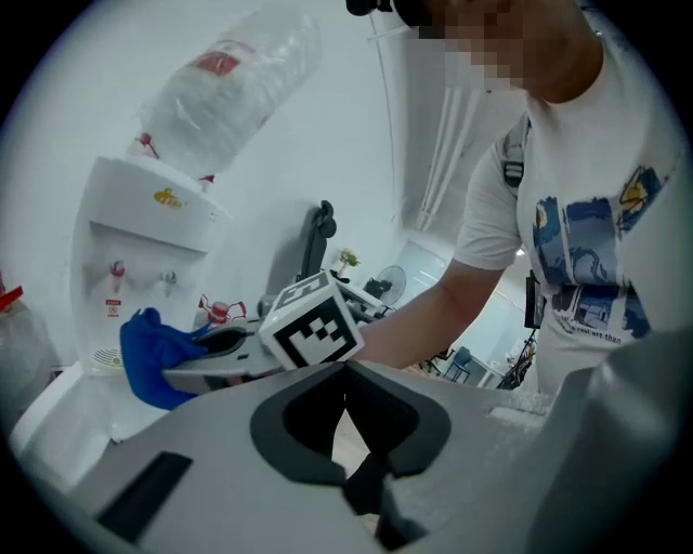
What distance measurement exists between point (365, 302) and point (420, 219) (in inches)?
119.19

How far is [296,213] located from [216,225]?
0.639 metres

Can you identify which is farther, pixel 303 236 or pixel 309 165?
pixel 303 236

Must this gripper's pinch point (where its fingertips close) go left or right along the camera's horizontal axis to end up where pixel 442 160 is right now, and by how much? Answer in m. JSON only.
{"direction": "right", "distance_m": 1.262}

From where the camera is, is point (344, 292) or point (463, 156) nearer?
point (344, 292)

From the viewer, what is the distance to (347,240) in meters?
1.663

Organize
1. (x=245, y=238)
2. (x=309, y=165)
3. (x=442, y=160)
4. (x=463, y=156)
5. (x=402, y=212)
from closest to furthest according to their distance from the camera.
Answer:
(x=245, y=238), (x=309, y=165), (x=442, y=160), (x=463, y=156), (x=402, y=212)

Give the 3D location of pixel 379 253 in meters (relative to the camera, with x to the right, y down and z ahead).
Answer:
(0.660, -0.445, 3.169)

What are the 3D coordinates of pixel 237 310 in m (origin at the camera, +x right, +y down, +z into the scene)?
(-0.459, 0.144, 0.611)

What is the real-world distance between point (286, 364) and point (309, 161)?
934 mm

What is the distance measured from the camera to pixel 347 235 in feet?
5.232

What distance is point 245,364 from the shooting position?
0.378 ft

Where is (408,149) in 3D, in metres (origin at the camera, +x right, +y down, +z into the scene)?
(0.823, -1.666, 1.754)

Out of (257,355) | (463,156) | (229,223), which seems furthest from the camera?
(463,156)

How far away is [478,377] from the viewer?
2.905 m

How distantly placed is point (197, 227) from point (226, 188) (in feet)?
1.143

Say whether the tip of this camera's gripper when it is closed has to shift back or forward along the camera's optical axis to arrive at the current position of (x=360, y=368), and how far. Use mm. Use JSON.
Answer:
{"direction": "back", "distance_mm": 19}

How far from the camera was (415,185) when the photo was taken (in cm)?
276.2

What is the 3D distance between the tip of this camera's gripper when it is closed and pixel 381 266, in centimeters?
391.3

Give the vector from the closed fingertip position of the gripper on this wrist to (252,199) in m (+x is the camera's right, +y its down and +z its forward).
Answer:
(-0.406, -0.381, 0.494)

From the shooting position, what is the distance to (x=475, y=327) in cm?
330.5

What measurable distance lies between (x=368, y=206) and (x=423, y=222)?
245.2cm

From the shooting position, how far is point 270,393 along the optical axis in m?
0.061

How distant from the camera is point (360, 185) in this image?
4.305 feet

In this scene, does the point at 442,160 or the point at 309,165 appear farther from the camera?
the point at 442,160

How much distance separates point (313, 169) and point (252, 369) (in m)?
0.963

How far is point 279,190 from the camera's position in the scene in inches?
27.59
